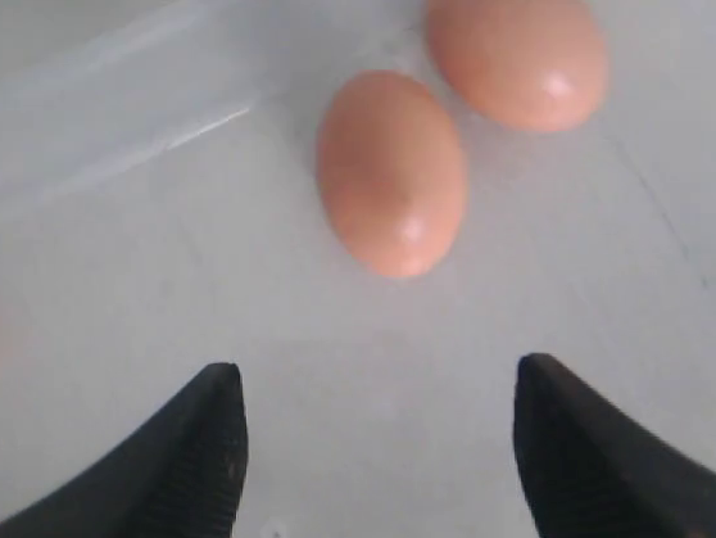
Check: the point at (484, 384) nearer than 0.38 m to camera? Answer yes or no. yes
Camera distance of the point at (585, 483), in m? Depth: 0.088 m.
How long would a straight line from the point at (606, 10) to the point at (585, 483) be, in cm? Approximately 18.4 cm.
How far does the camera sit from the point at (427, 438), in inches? 7.8 in from the camera.
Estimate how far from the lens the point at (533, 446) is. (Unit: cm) 10.9 cm, roughly.
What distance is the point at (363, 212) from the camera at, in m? 0.166 m, roughly.
